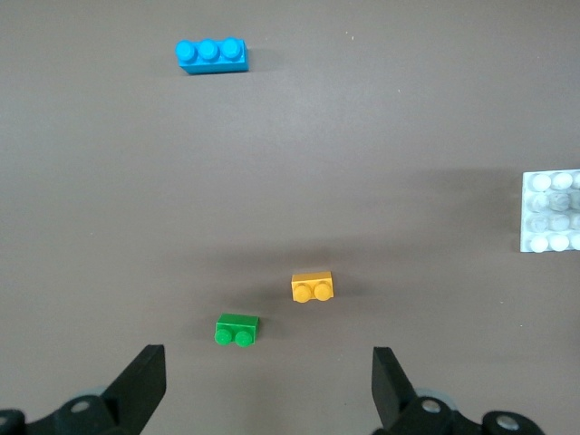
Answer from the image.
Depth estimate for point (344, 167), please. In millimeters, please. 536 millimeters
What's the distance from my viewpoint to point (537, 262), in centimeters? 55.8 centimeters
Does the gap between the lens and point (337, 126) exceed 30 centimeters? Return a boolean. true
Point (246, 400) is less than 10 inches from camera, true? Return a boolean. false
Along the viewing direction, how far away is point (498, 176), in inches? 21.0 inches
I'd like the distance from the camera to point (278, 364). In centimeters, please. 60.2 centimeters
